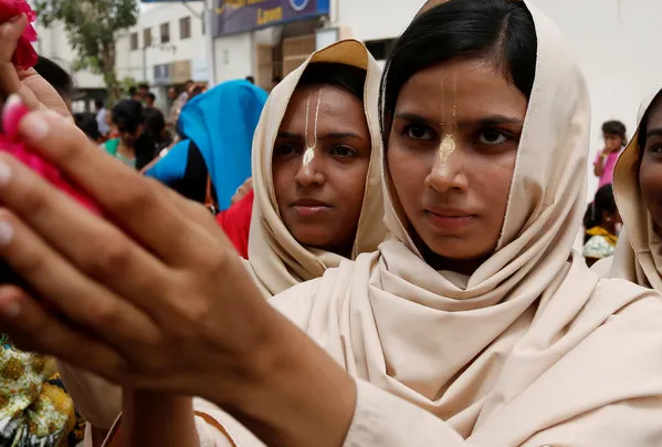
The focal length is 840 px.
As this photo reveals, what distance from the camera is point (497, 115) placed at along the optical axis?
4.46ft

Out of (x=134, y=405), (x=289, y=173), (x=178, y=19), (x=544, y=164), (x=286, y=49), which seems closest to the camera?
(x=134, y=405)

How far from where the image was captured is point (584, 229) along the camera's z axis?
5.46m

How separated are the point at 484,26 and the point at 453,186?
11.1 inches

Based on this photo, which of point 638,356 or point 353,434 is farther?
point 638,356

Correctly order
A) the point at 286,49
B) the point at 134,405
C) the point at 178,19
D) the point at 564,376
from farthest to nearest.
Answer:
1. the point at 178,19
2. the point at 286,49
3. the point at 564,376
4. the point at 134,405

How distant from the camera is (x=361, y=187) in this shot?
7.22 feet

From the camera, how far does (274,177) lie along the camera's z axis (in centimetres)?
231

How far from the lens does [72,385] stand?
1.16 metres

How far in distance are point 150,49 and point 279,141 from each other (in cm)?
3534

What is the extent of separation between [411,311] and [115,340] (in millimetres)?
718

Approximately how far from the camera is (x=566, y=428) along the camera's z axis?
1.06 metres

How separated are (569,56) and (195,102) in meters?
2.65

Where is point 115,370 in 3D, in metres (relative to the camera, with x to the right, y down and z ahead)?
(-0.17, 0.12, 0.68)

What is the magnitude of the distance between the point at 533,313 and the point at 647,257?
44.4 inches

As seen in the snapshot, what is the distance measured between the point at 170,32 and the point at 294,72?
103ft

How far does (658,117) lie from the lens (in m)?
2.29

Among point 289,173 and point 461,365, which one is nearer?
point 461,365

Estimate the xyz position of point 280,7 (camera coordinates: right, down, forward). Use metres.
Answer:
(-0.89, -3.82, 15.16)

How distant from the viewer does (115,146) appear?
7860 mm

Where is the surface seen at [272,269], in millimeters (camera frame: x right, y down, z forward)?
(-153, 121, 2219)

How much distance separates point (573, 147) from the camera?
1426 millimetres

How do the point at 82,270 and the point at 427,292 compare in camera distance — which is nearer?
the point at 82,270
